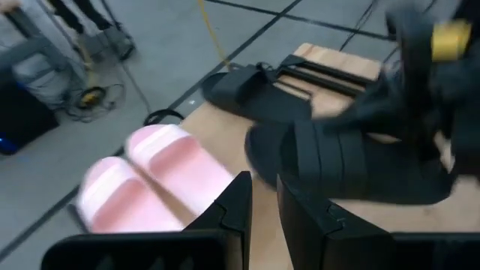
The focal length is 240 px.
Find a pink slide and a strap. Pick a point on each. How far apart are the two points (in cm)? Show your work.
Pink slide: pixel (169, 154), depth ≈ 37.8 cm
Strap: pixel (170, 133), depth ≈ 39.8 cm
Difference across the image ≈ 3.3 cm
Depth difference = 39.8 - 37.8 = 2.0 cm
Total distance = sqrt(difference across the image^2 + depth difference^2) = sqrt(3.3^2 + 2.0^2) = 3.9 cm
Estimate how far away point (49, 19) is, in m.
2.310
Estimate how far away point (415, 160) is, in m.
0.241
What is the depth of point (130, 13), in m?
3.322
